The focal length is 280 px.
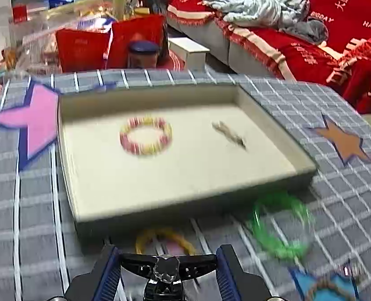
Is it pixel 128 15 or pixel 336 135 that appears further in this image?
pixel 128 15

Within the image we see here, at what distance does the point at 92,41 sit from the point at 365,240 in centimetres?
76.3

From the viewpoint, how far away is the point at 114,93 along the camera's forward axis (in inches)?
14.73

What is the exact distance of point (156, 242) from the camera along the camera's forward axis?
0.238 metres

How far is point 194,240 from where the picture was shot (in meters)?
0.248

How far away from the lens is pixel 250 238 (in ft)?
0.851

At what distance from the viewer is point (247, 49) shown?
1472mm

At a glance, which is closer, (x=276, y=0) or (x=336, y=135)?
(x=336, y=135)

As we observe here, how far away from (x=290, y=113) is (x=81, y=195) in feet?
1.296

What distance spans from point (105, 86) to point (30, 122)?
0.150 m

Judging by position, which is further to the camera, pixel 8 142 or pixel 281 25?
pixel 281 25

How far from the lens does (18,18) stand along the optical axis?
69.0 centimetres

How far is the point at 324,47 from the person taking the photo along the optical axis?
4.845 feet

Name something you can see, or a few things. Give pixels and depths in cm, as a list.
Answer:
- shallow beige tray [187,207]: 25.0 cm
- faceted dark stone [166,277]: 10.3 cm

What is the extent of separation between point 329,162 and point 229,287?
14.74 inches

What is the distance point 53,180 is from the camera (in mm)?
273

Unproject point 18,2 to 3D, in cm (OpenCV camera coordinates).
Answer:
(-277.3, -266.5, 361.9)

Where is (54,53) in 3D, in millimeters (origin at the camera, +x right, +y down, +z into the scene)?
(-396, -312, 749)
